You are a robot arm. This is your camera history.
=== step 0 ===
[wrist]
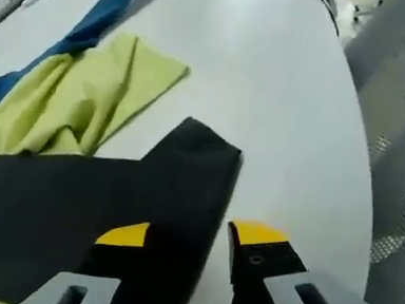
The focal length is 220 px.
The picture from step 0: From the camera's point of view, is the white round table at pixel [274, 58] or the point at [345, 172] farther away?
the white round table at pixel [274, 58]
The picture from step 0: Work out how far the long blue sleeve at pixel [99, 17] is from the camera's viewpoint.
25.6 centimetres
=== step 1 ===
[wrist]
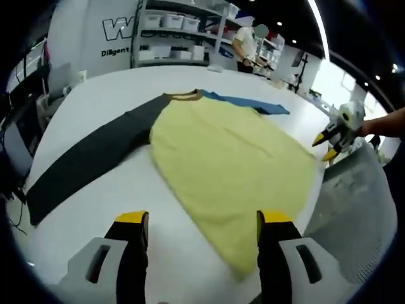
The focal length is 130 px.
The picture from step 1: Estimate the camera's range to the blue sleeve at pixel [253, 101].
50.2 centimetres
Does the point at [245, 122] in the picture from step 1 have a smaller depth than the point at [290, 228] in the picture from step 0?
no
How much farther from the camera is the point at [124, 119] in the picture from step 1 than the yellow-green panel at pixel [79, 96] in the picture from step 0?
9.2 centimetres
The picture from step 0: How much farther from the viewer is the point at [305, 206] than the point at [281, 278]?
6.0 centimetres
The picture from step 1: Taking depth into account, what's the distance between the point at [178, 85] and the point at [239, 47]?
132.2 centimetres
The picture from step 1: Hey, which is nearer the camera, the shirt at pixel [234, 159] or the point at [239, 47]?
the shirt at pixel [234, 159]
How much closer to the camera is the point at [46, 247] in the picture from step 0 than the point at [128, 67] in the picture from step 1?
169.4 centimetres
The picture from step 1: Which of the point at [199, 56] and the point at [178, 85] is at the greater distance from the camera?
the point at [199, 56]
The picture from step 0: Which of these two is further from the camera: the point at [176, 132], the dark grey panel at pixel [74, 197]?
the point at [176, 132]
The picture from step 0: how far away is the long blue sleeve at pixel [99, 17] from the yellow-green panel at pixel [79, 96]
17.8 centimetres
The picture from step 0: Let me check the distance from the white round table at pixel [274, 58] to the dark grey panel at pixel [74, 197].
20.9 centimetres
